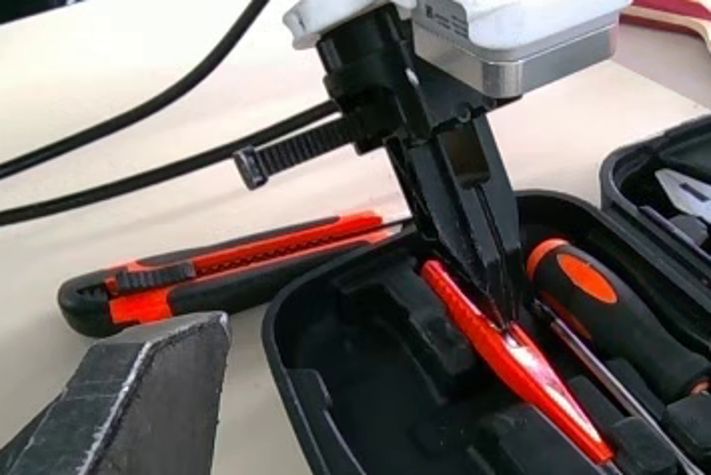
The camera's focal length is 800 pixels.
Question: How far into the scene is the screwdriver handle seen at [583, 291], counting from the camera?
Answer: 26.8 centimeters

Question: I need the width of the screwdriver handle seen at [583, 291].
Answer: 2.2 centimeters

